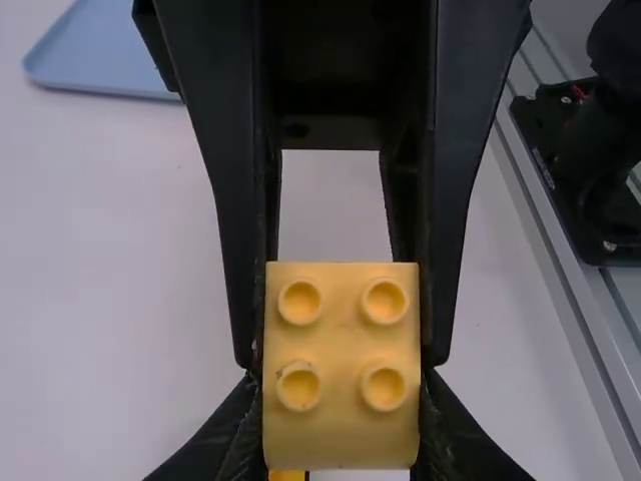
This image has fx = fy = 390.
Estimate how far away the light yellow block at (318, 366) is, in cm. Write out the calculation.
Physical span: about 3.1 cm
Opposite edges: (263, 366), (419, 366)
Apparent span = 419 - 263 = 156 px
Distance = focal length * physical span / apparent span = 390 * 3.1 / 156 = 7.8 cm
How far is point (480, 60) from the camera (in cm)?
7.6
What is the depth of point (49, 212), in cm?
31.0
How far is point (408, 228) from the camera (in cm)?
10.7
